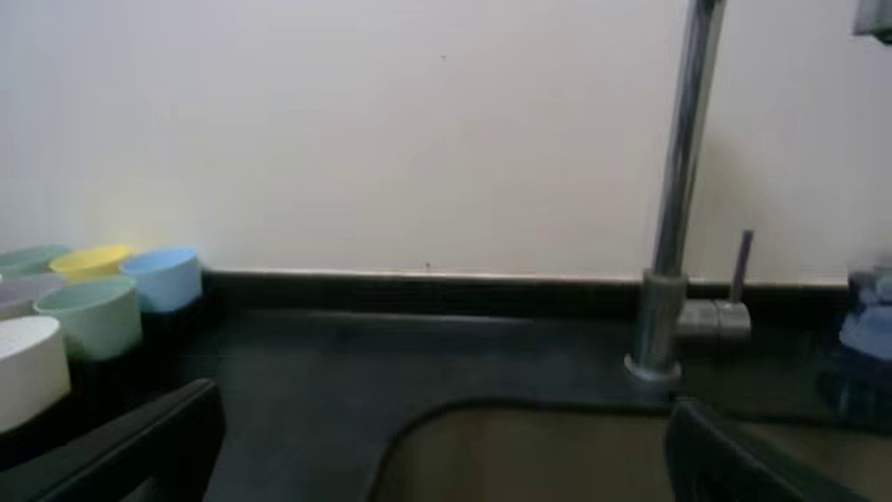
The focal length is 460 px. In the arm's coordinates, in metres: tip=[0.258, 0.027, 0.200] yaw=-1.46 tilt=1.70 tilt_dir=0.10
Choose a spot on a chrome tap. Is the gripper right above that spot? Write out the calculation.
Chrome tap: pixel (675, 209)
Going straight down, the gripper lands: below the image
Gap right in the image ≈ 0.179 m
Gap up in the image ≈ 0.281 m
Image right, in the arm's axes = (cos(yaw), sin(yaw)) = (cos(-1.46), sin(-1.46)) = (0.111, -0.994)
Image up, in the arm's axes = (-sin(yaw), cos(yaw)) = (0.994, 0.111)
Move = gap right × image right + gap up × image up = 0.179 × (0.111, -0.994) + 0.281 × (0.994, 0.111) = (0.299, -0.147) m
Target = tip + move = (0.258, 0.027) + (0.299, -0.147) = (0.557, -0.120) m
Length of the move = √(0.299² + (-0.147)²) = 0.333 m
Lined up (within 0.02 m)? 0.333 ≥ 0.02, so no
